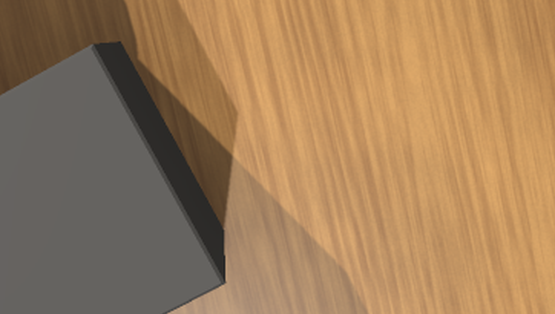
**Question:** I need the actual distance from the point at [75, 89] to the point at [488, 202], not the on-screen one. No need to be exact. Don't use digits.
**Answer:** Thirteen centimetres.

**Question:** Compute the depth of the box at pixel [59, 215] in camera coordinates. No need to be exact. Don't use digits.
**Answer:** Twenty centimetres.

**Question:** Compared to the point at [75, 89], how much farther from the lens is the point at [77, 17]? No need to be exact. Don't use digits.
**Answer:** Six centimetres.

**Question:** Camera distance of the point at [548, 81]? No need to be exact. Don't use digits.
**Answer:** Twenty-six centimetres.

